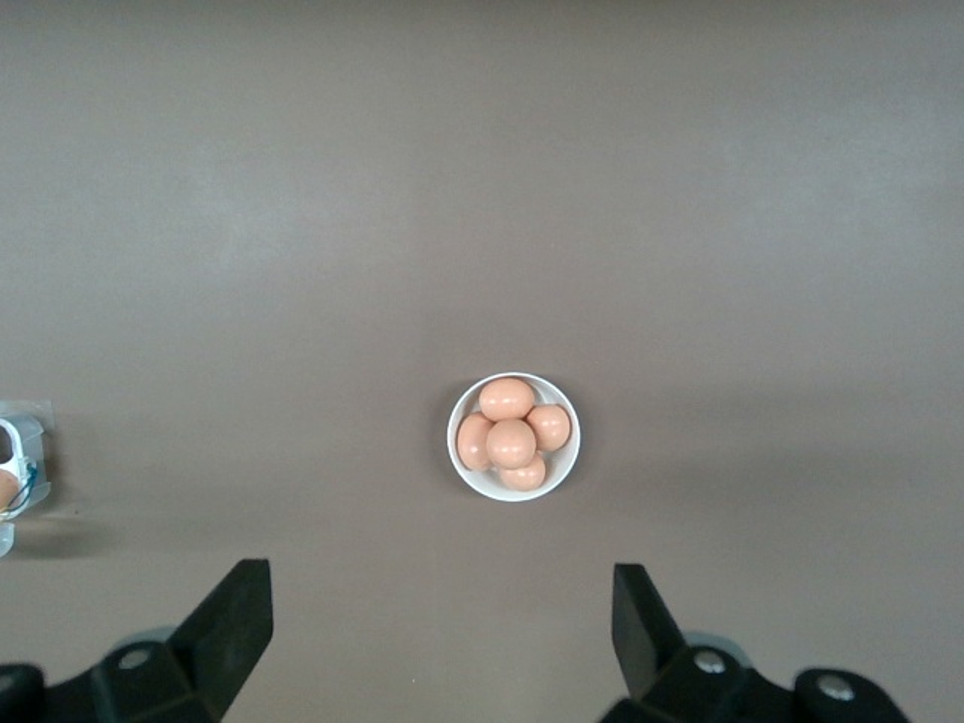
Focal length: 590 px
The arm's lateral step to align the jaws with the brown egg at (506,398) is 33 mm right.
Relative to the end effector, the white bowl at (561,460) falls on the right.
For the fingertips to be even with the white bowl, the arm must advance 362 mm.
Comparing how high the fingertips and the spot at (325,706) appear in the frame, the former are higher.
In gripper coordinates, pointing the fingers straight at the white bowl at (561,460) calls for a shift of 83 mm right and 70 mm down.
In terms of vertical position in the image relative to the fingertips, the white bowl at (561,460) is further up.
